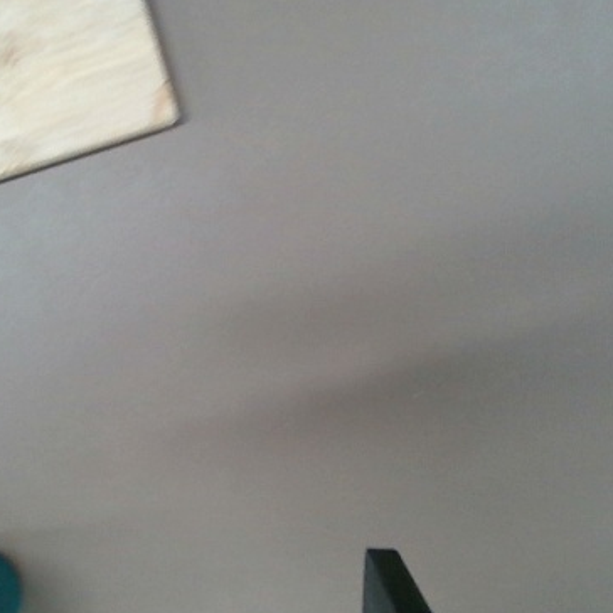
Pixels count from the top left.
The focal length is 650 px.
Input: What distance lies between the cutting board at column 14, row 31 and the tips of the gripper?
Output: 32.2 centimetres
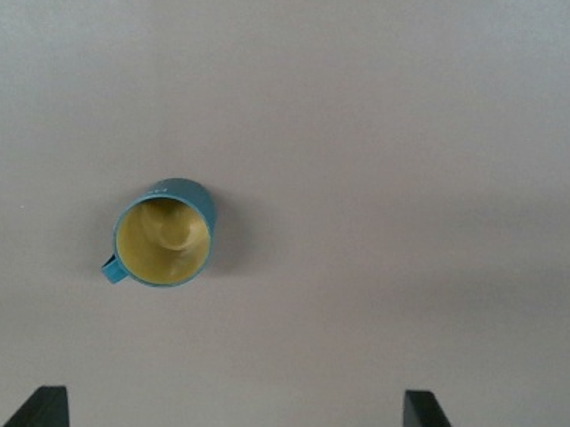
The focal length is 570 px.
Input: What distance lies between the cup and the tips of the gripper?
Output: 42.1 centimetres
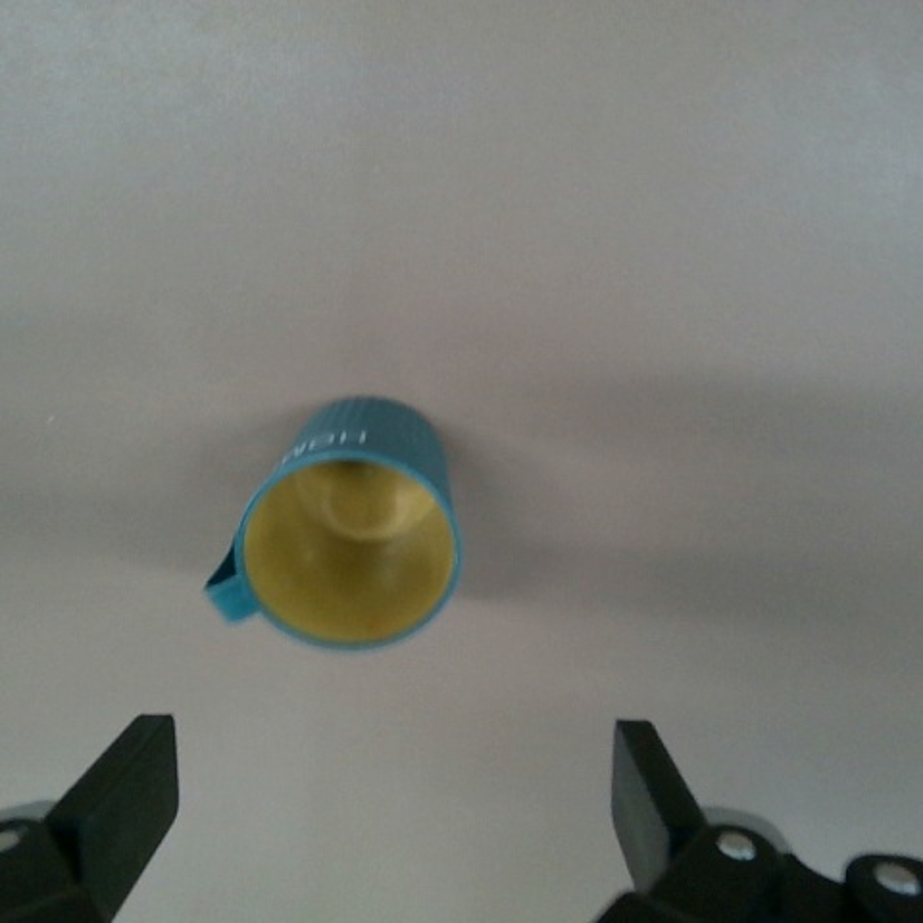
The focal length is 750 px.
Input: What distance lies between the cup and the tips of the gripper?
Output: 19.9 centimetres
